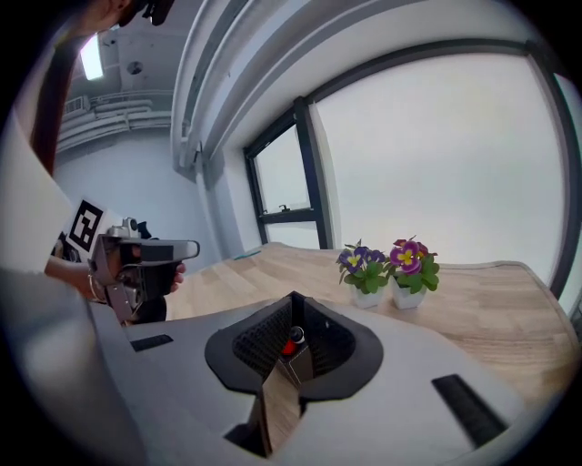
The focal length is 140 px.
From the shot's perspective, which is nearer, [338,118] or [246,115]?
[338,118]

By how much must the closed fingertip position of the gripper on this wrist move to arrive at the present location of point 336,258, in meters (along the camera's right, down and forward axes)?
(0.172, 0.064, 0.451)

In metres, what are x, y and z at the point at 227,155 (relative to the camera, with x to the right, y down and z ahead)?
(-0.796, -0.868, 1.350)

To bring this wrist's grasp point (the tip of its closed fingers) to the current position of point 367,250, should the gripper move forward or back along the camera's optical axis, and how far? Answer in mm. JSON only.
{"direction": "forward", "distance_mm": 147}

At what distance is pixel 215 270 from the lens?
2.197 feet

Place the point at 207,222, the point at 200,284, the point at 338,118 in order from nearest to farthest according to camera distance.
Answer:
the point at 200,284
the point at 338,118
the point at 207,222

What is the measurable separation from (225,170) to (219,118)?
564 mm

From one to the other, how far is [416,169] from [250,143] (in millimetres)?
1593

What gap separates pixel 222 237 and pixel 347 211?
1.864 metres

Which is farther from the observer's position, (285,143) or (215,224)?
(215,224)

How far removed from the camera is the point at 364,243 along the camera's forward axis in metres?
0.887

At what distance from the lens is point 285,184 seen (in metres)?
1.231

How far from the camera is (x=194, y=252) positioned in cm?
16.4

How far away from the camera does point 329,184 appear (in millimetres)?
946

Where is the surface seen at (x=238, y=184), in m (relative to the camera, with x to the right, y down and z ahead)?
(-0.677, -0.540, 1.462)

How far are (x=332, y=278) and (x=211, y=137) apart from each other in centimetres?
199.8

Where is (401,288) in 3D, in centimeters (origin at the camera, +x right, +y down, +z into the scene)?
(20.3, 11.3, 21.9)

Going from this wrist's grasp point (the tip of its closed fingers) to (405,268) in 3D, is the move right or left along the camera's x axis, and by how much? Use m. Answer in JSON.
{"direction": "right", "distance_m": 0.201}

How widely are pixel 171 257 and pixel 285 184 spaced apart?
3.923ft

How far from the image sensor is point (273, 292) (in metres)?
0.412

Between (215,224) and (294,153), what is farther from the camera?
(215,224)

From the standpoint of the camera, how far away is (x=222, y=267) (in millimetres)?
715

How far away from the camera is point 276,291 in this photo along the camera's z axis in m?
0.413

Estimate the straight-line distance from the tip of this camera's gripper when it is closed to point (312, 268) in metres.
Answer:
0.427

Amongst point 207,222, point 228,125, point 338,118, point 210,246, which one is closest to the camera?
point 338,118

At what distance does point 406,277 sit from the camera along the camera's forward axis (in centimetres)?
20.2

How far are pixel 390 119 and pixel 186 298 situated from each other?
4.275 ft
